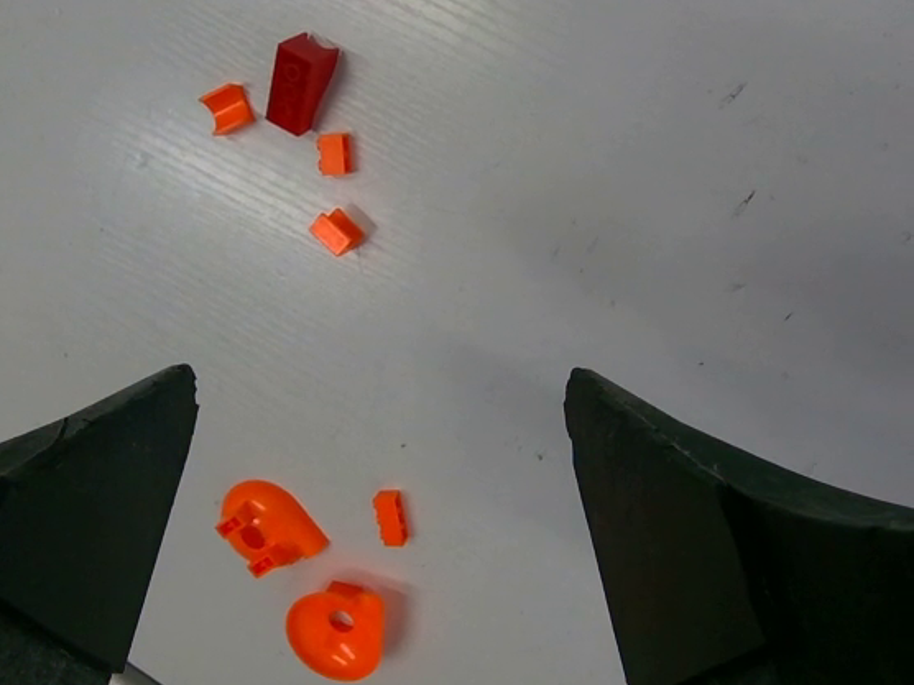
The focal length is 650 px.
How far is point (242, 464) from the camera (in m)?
0.309
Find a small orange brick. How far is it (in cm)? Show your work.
Pixel: (339, 232)
Endpoints: (320, 215), (353, 247)
Apparent size = √((353 - 320)² + (247 - 215)²) = 46 px
Actual size ≈ 1.8 cm
Depth = focal length × actual size / apparent size = 650 × 1.8 / 46 = 25.4 cm
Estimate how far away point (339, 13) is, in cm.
24.1
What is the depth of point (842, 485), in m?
0.232
